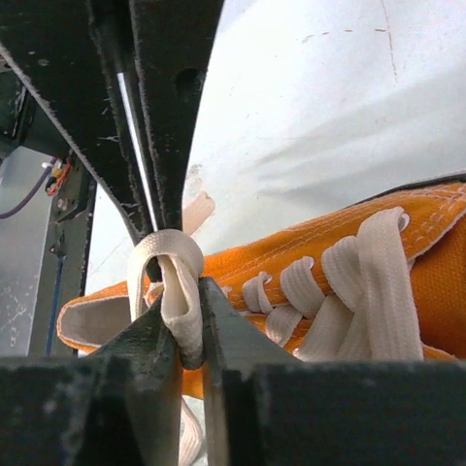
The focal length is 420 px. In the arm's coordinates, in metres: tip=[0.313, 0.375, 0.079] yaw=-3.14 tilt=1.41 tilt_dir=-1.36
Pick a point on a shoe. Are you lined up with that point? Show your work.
Shoe: pixel (447, 271)
Spot straight below the gripper: (314, 313)
Error right in the picture ≈ 0.074 m
Error up in the picture ≈ -0.011 m, after correcting for the viewing angle (in raw pixels, the point is above the landing spot)
Picture right, in the arm's axes = (cos(yaw), sin(yaw)) = (cos(-3.14), sin(-3.14)) = (-1.000, -0.002)
Picture up, in the arm's axes = (-sin(yaw), cos(yaw)) = (0.002, -1.000)
Move = error right × picture right + error up × picture up = 0.074 × (-1.000, -0.002) + (-0.011) × (0.002, -1.000) = (-0.074, 0.011) m
Goal = tip + move = (0.313, 0.375) + (-0.074, 0.011) = (0.239, 0.386) m
Distance to move = √((-0.074)² + 0.011²) = 0.075 m
Lined up (within 0.02 m)? 0.075 ≥ 0.02, so no
